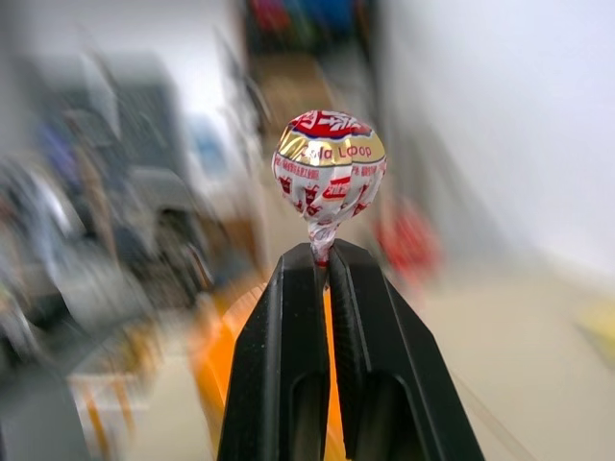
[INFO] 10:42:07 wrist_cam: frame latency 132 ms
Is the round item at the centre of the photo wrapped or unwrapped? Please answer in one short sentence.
It is wrapped.
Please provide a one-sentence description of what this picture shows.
A lollipop in a printed red, white and gold wrapper is held by a black gripper against a blurred indoor background.
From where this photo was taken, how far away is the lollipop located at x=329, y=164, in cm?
about 8.7 centimetres
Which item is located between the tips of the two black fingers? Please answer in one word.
Lollipop
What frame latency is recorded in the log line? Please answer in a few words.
132 ms
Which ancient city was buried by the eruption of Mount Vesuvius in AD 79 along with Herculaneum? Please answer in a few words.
Pompeii
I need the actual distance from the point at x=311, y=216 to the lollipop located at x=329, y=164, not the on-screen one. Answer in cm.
about 1.3 centimetres
